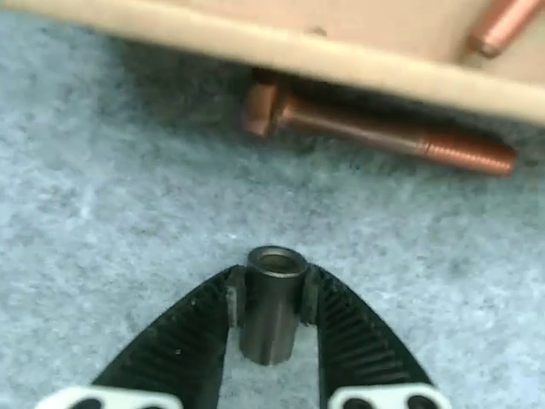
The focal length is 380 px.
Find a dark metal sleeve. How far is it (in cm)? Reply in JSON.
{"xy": [271, 301], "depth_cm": 11.0}
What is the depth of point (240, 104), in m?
0.103
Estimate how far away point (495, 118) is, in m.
0.104
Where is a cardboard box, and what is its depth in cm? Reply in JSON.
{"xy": [280, 53], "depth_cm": 5.0}
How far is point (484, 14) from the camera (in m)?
0.092
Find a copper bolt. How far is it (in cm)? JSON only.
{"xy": [375, 135], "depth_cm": 9.7}
